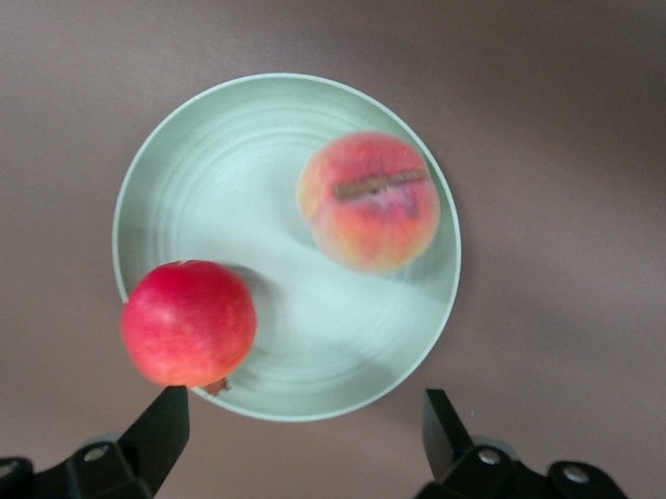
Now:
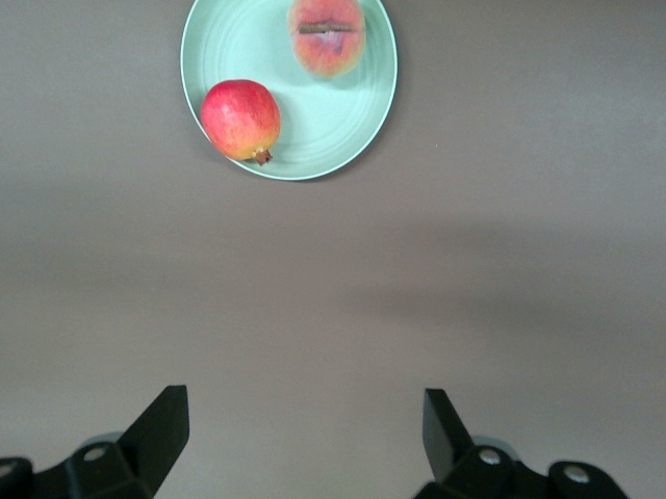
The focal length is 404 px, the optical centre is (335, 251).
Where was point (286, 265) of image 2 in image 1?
out of view
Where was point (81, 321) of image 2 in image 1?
out of view
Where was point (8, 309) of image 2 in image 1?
out of view
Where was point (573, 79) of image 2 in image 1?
out of view
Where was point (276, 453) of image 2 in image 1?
out of view
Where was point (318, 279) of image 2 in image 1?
out of view
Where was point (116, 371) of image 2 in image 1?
out of view
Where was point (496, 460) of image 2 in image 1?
on the gripper
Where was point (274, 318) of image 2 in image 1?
out of view
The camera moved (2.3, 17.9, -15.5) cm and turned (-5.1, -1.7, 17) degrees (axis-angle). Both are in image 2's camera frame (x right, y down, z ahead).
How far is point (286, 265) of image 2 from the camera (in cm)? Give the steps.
Match in image 1: out of view, so can't triangulate
Depth by eye ≈ 50.2 cm
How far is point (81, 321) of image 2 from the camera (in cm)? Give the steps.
Match in image 1: out of view, so can't triangulate
Depth by eye ≈ 53.7 cm
